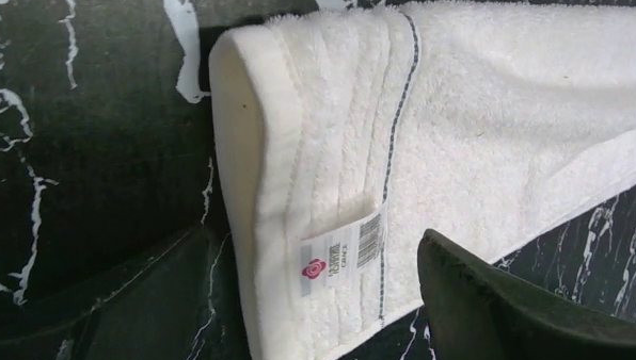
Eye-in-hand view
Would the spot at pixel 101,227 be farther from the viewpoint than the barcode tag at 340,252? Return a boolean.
false
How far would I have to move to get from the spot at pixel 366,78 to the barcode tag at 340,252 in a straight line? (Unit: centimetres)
6.4 cm
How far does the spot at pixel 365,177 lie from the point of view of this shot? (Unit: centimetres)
16.9 cm
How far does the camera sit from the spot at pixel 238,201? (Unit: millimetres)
142 mm
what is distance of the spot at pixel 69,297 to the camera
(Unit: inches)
3.6 in
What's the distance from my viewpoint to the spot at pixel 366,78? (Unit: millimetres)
151 mm
